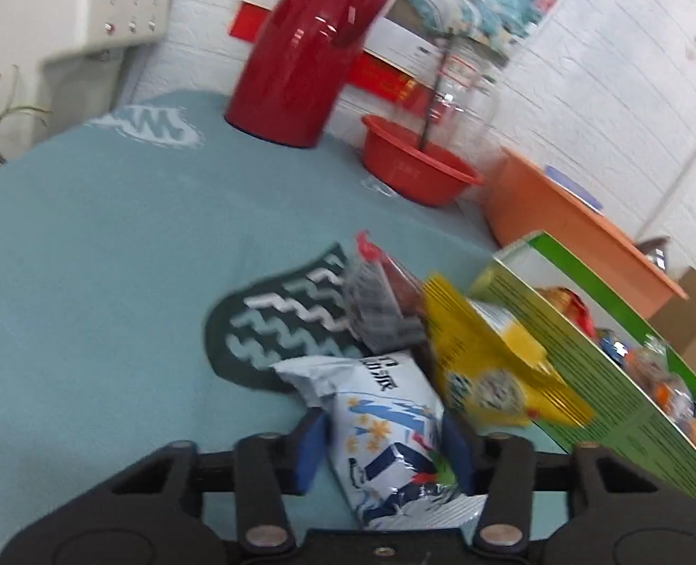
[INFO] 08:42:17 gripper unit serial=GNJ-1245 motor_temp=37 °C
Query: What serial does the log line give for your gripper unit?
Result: GNJ-1245
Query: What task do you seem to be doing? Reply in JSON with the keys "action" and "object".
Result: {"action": "grasping", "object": "white and blue snack packet"}
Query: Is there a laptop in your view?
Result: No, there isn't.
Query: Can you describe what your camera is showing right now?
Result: My gripper is around a white and blue snack packet on a blue-green surface, with other packets, an open green box of snacks, a red pitcher and some plastic basins nearby.
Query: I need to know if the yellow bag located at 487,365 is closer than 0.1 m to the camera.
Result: No
